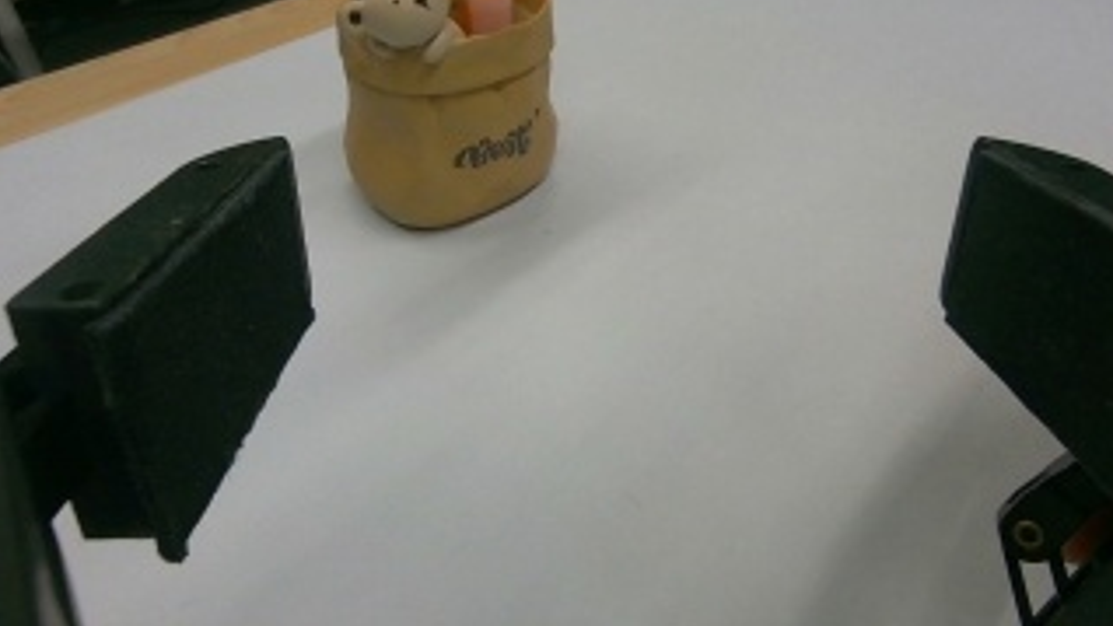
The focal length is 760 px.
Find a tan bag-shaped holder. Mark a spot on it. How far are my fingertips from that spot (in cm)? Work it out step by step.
Where the fingertips would meet: at (637, 224), depth ≈ 11.2 cm
Tan bag-shaped holder: at (449, 127), depth ≈ 26.8 cm
Forward = object depth − fingertip depth = 26.8 − 11.2 = 15.6 cm
Right of the fingertips ≈ -5.2 cm
Down from the fingertips ≈ -3.1 cm
Distance = √(forward² + right² + down²) = √(15.6² + (-5.2)² + (-3.1)²) = 16.7 cm
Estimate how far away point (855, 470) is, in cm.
21.7
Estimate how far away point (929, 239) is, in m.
0.29
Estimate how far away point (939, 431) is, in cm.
22.6
